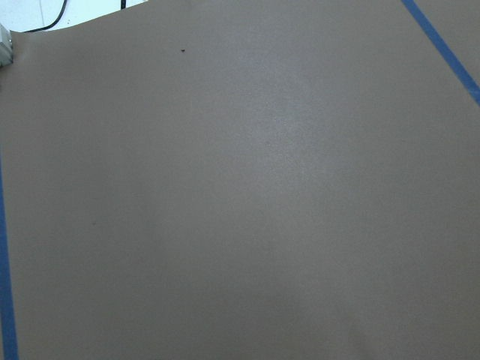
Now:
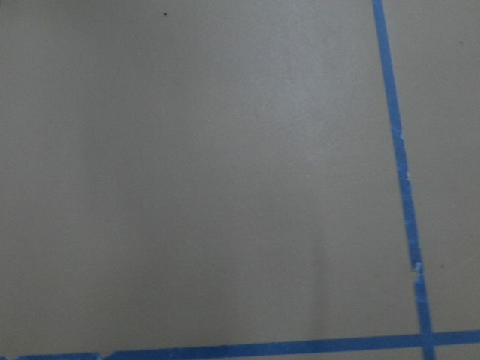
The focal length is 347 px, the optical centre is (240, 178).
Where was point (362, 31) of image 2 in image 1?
[391, 13]
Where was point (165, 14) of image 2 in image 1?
[183, 50]
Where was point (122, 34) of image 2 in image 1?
[142, 83]
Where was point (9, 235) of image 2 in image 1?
[68, 346]
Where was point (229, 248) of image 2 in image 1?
[348, 278]
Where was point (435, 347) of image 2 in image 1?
out of view
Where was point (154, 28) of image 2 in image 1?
[175, 68]
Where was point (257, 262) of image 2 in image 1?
[389, 285]
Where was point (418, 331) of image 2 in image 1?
out of view
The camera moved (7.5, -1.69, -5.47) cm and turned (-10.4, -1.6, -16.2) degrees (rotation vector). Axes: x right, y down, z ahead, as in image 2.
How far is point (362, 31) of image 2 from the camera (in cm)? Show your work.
Same point in image 1: (391, 13)
Lens distortion: small
With the camera's turn undone = (391, 13) rotated by (10.4, 1.6, 16.2) degrees = (473, -16)
Shift in x = 473 - 362 = 111 px
Pixels from centre = 473 - 240 = 233 px
Depth = (focal length · move right - pixels from centre · move ahead) / shift = (347 · 7.5 - 233 · (-5.47)) / 111 = (2602.5 - (-1274.51)) / 111 = 3877.01 / 111 = 34.9 cm
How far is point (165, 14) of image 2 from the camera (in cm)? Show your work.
Same point in image 1: (183, 50)
Lens distortion: small
With the camera's turn undone = (183, 50) rotated by (10.4, 1.6, 16.2) degrees = (239, -37)
Shift in x = 239 - 165 = 74 px
Pixels from centre = 239 - 240 = -1 px
Depth = (focal length · move right - pixels from centre · move ahead) / shift = (347 · 7.5 - (-1) · (-5.47)) / 74 = (2602.5 - 5.47) / 74 = 2597.03 / 74 = 35.1 cm
